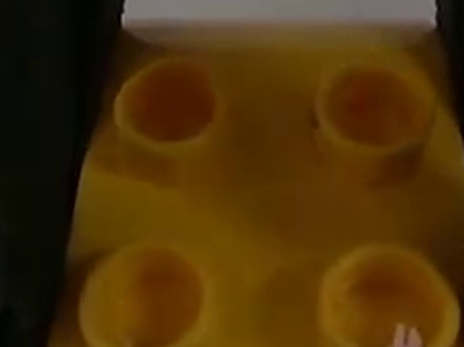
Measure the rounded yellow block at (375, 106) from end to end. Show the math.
True size ≈ 1.1 cm
Endpoints: (352, 176), (389, 65)
Apparent size = √((389 − 352)² + (176 − 65)²) = 117 px
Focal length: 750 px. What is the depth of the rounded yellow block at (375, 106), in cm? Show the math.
Distance = focal length × true size ÷ apparent size = 750 × 1.1 ÷ 117 = 7.1 cm
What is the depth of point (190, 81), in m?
0.070
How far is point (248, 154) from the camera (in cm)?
6.9
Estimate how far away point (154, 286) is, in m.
0.061
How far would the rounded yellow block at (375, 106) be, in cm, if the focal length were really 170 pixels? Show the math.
Distance = focal length × true size ÷ apparent size = 170 × 1.1 ÷ 117 = 1.6 cm
